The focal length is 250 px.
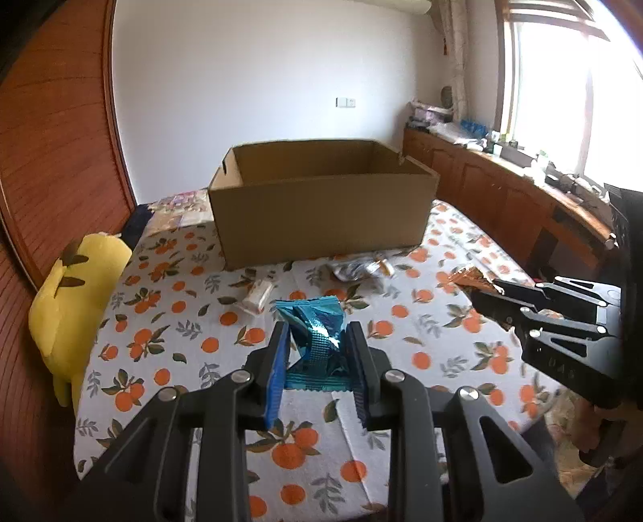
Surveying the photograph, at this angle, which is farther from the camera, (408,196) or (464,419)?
(408,196)

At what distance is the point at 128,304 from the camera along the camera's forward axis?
272mm

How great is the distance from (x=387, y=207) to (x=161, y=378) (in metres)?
0.345

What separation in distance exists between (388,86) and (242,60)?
1252 mm

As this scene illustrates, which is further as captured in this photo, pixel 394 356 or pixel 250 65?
pixel 250 65

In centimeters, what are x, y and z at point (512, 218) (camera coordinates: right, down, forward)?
(113.9, -28.2, 112.3)

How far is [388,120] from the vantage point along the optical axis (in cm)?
190.6

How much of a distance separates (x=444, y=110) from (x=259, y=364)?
2.343 meters

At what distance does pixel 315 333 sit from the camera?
11.6 cm

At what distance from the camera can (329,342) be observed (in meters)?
0.115

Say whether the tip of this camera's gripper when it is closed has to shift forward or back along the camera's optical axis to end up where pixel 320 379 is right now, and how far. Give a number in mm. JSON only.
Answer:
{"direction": "back", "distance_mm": 19}

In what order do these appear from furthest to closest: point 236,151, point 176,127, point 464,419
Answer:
point 176,127
point 236,151
point 464,419

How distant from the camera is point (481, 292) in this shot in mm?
158

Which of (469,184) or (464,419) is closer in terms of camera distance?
(464,419)

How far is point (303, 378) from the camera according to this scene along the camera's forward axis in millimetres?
111

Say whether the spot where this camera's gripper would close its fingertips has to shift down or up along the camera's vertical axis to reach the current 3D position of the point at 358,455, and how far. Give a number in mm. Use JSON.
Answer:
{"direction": "down", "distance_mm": 120}

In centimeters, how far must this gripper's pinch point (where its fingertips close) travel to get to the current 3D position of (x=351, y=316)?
15.0

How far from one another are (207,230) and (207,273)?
12.4 centimetres

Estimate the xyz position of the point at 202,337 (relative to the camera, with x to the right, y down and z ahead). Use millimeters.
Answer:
(-131, 79, 245)

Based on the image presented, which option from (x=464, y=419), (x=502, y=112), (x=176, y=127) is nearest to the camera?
(x=464, y=419)

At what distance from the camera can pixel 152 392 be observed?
18.4 cm

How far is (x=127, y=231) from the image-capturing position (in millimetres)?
779

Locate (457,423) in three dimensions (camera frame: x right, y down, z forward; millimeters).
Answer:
(40, 46, 54)

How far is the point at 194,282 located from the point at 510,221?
1584 millimetres

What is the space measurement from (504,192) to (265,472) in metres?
1.636

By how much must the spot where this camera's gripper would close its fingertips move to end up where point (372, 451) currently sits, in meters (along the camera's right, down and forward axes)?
(0.043, 0.119, 0.028)

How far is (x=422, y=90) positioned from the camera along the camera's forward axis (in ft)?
5.730
